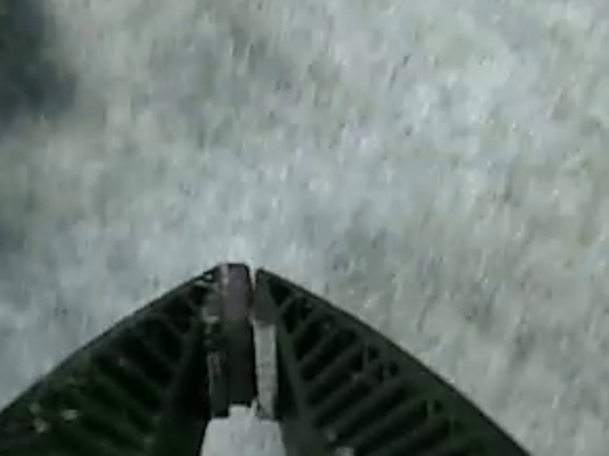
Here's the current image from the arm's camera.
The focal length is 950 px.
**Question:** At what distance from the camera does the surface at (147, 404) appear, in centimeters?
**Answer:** 10.5

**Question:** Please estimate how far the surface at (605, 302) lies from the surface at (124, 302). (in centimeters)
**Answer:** 8.1

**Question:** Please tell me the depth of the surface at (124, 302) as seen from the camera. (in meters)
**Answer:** 0.159

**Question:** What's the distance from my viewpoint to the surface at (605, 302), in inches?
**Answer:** 6.5

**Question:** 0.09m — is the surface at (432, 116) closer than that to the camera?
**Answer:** no

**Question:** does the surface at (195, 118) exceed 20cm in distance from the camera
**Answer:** no

